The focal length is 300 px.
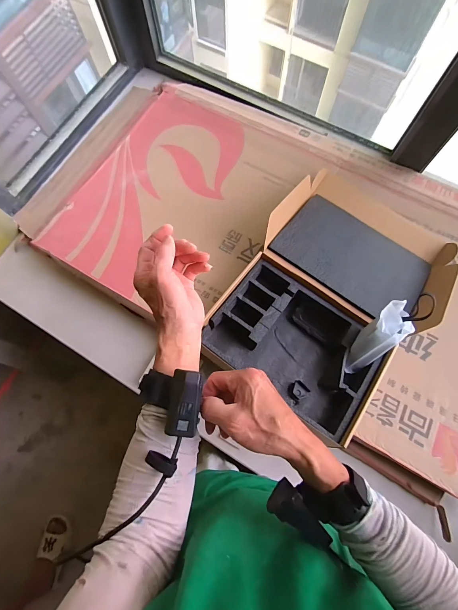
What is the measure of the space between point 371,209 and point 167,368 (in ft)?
2.489

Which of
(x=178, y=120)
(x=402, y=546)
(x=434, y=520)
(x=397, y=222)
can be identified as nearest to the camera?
(x=402, y=546)

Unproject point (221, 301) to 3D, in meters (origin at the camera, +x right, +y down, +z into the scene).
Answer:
(-0.017, -0.005, 0.670)

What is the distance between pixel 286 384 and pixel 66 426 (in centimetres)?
139.9

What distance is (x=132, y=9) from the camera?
0.910 metres

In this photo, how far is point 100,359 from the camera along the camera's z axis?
32.07 inches

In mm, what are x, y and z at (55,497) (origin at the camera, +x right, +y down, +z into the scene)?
(-913, 1015, 1500)

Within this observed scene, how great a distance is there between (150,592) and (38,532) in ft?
5.695

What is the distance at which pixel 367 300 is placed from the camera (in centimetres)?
67.6

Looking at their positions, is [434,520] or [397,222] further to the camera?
[397,222]

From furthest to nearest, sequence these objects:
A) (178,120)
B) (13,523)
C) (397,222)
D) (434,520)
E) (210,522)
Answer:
1. (13,523)
2. (178,120)
3. (397,222)
4. (434,520)
5. (210,522)

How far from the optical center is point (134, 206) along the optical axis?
851mm

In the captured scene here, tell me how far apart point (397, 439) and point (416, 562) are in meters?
0.415

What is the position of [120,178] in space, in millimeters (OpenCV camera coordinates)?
(-320, -368, 883)

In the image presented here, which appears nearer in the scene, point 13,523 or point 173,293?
point 173,293

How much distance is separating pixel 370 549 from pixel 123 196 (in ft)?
2.995

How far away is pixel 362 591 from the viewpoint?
0.889 ft

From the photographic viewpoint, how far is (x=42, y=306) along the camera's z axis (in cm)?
85.6

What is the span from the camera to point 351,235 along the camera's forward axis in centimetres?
75.7

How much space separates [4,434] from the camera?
5.164 feet

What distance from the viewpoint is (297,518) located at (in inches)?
12.41

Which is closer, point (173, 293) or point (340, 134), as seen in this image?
point (173, 293)

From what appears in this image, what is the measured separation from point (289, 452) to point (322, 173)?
0.752 metres
